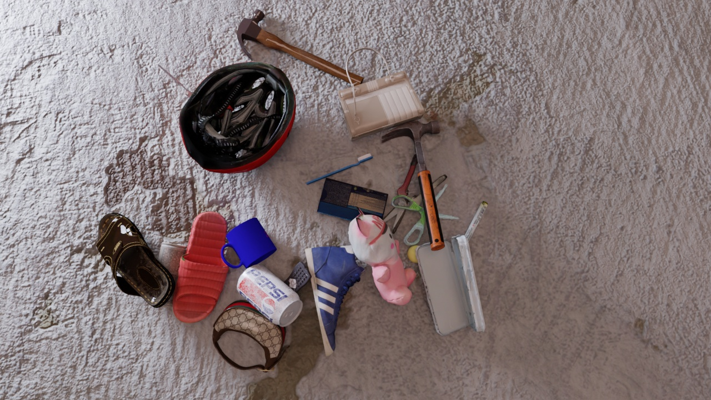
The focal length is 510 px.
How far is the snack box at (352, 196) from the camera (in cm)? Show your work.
Edges: (321, 194), (384, 211)
Actual size across the view ≈ 14.9 cm
Size in pixels = √((384 − 321)² + (211 − 194)²) = 65 px
Depth = focal length × actual size ÷ size in pixels = 510 × 14.9 ÷ 65 = 116.9 cm
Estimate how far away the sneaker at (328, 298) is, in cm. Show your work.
Edges: (310, 247), (331, 353)
Actual size across the view ≈ 23.5 cm
Size in pixels = √((331 − 310)² + (353 − 247)²) = 108 px
Depth = focal length × actual size ÷ size in pixels = 510 × 23.5 ÷ 108 = 111.0 cm
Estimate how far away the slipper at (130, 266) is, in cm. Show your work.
Edges: (101, 219), (163, 304)
Actual size across the view ≈ 22.5 cm
Size in pixels = √((163 − 101)² + (304 − 219)²) = 105 px
Depth = focal length × actual size ÷ size in pixels = 510 × 22.5 ÷ 105 = 109.3 cm
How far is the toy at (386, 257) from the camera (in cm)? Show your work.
Edges: (356, 216), (410, 300)
Actual size across the view ≈ 21.3 cm
Size in pixels = √((410 − 356)² + (300 − 216)²) = 100 px
Depth = focal length × actual size ÷ size in pixels = 510 × 21.3 ÷ 100 = 108.6 cm
